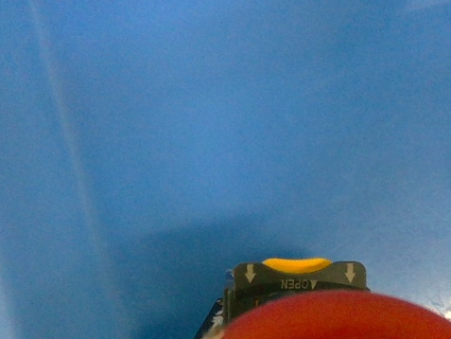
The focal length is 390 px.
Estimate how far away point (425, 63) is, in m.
0.132
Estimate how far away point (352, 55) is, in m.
0.129
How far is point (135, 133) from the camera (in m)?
0.127
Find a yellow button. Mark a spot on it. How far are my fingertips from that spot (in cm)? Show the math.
Where the fingertips would meet: at (285, 315), depth ≈ 10.0 cm
Yellow button: at (290, 266), depth ≈ 8.6 cm
Ahead = object depth − fingertip depth = 8.6 − 10.0 = -1.4 cm
Right of the fingertips ≈ 0.0 cm
Down from the fingertips ≈ -1.4 cm
Distance = √(ahead² + right² + down²) = √((-1.4)² + 0.0² + (-1.4)²) = 2.0 cm
